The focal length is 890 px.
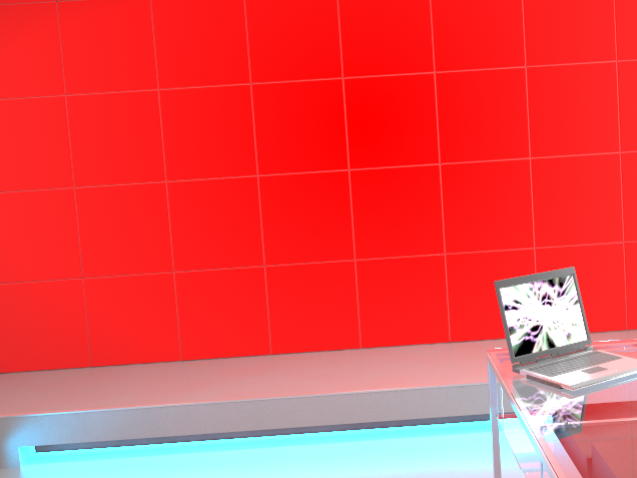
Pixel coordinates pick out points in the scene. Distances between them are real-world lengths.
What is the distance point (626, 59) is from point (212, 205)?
2.40 m

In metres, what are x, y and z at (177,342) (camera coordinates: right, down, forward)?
(-0.78, 0.57, 5.03)

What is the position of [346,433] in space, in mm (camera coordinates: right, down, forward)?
(137, 947, 4377)

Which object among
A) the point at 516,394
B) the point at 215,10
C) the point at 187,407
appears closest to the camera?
the point at 516,394

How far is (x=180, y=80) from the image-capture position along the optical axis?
4.84 m

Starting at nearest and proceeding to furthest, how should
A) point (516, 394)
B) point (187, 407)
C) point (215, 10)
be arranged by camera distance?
point (516, 394) → point (187, 407) → point (215, 10)

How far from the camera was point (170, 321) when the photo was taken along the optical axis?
5.01 meters

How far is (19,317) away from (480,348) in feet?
8.31

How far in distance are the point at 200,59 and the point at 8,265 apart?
5.06ft

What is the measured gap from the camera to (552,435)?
7.21ft

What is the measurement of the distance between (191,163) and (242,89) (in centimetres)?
49

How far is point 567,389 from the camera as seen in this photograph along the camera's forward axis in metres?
2.55

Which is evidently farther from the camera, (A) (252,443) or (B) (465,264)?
(B) (465,264)

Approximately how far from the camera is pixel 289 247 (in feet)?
16.2

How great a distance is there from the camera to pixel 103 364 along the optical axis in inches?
199

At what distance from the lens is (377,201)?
4.87m

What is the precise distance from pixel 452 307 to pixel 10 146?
2.56 metres

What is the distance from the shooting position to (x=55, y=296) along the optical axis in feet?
16.5

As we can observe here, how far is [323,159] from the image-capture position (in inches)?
191

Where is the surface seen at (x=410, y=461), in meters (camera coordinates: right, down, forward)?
(0.41, 0.98, 3.95)

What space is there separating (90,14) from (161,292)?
5.07ft

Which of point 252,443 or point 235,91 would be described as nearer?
point 252,443

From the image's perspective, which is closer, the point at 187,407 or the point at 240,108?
the point at 187,407
